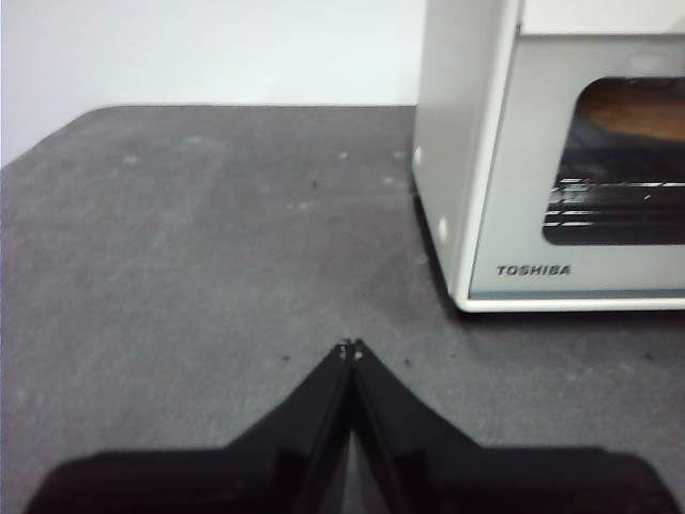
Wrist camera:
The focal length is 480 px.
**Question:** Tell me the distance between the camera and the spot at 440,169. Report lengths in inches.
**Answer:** I'd estimate 12.4 inches.

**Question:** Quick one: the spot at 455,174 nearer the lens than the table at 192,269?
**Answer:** Yes.

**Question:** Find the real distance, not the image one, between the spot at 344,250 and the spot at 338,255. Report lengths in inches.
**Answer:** 0.4 inches

